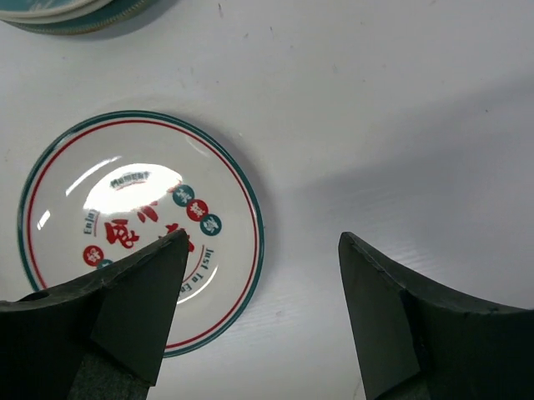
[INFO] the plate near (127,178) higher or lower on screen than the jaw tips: higher
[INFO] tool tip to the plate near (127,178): 173 mm
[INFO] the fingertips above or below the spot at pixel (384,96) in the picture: below
